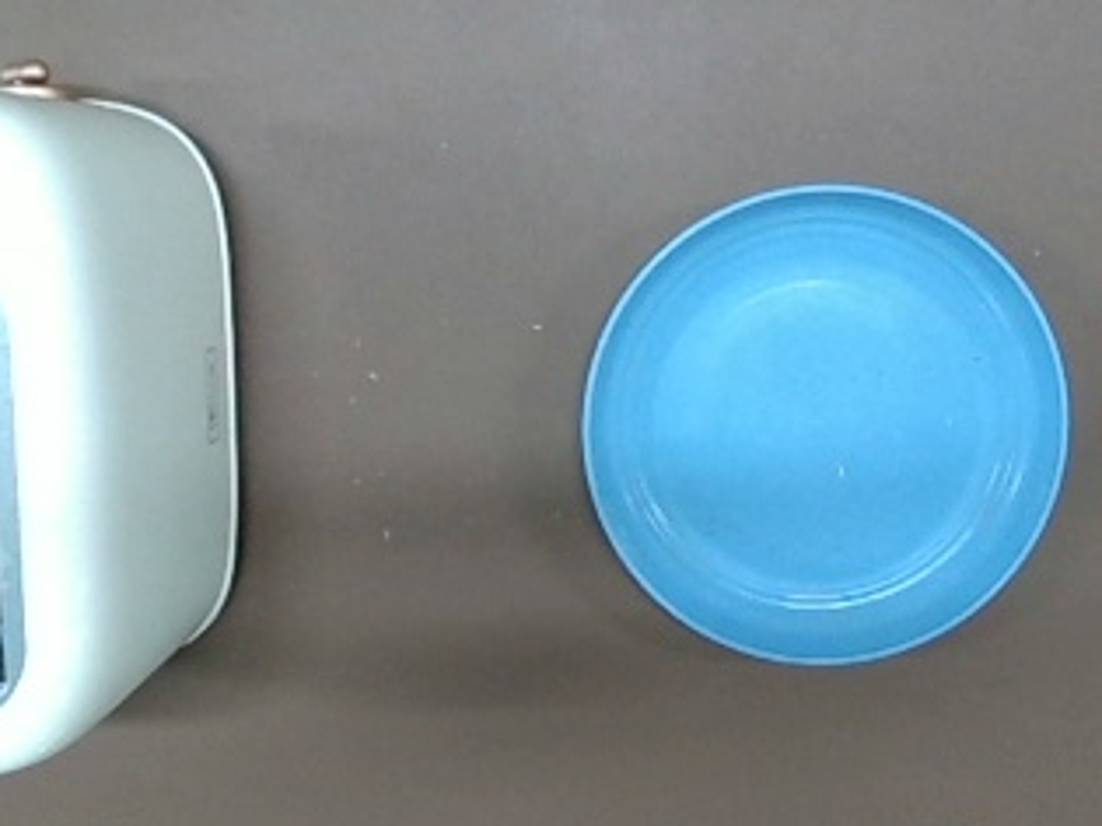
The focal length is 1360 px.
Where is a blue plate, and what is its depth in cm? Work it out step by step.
Location: (827, 421)
Endpoints: (585, 425), (1068, 425)
Apparent size = 1068 − 585 = 483 px
Real size ≈ 20.0 cm
Distance = focal length × real size / apparent size = 1360 × 20.0 / 483 = 56.3 cm
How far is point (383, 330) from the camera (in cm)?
57.8
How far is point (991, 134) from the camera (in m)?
0.566
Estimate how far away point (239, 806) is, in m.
0.601
